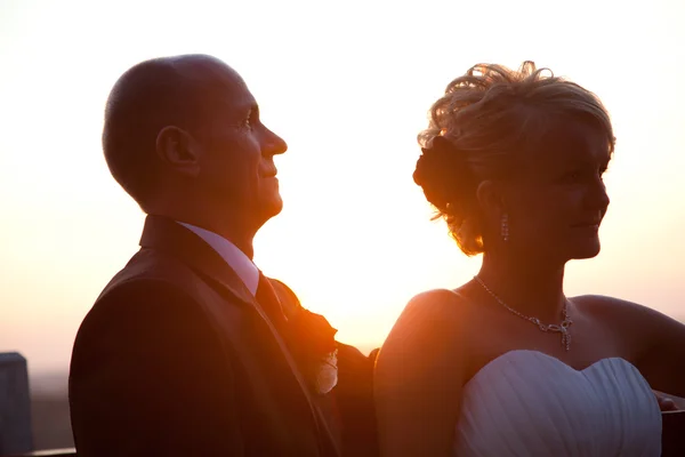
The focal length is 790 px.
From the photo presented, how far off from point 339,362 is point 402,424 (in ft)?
1.31

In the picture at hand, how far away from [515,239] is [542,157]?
1.40 feet

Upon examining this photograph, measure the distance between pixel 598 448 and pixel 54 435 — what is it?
64998 millimetres

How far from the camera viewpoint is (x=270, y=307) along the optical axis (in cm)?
302

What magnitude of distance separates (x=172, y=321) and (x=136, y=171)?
0.67 metres

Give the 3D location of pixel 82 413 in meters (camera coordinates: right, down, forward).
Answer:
(-0.79, 0.56, 2.40)

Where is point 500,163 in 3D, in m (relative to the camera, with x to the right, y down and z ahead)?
(0.78, -0.32, 3.91)

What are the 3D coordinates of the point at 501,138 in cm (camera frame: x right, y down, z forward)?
(79, -44, 393)

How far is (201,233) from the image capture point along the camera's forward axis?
286cm

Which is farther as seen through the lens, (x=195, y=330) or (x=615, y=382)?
(x=615, y=382)

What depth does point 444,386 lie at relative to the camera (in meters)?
3.65

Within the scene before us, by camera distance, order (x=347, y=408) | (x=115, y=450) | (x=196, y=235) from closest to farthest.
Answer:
(x=115, y=450), (x=196, y=235), (x=347, y=408)

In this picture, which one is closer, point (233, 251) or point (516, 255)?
point (233, 251)

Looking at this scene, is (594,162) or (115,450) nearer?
(115,450)

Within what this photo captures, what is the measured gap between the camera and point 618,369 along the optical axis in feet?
13.1

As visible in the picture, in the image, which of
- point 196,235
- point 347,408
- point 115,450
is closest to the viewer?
point 115,450

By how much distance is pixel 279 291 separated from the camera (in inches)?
133

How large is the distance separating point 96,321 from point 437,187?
6.83 feet

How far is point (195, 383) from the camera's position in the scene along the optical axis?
2.44 m

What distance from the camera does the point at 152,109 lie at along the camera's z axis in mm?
2857

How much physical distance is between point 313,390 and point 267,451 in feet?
1.46

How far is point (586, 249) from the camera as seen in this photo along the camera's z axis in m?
3.83

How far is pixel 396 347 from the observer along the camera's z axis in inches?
147
